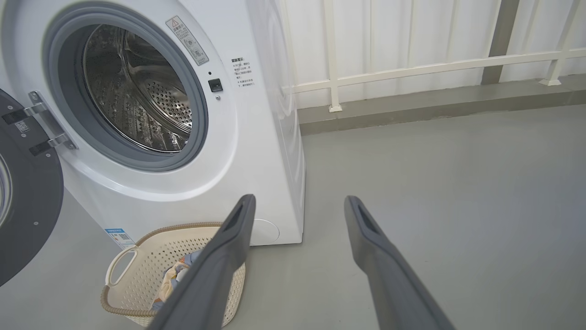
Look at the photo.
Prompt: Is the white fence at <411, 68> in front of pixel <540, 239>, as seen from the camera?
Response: no

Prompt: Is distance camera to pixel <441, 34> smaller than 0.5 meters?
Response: no

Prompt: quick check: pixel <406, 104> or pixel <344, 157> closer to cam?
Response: pixel <344, 157>

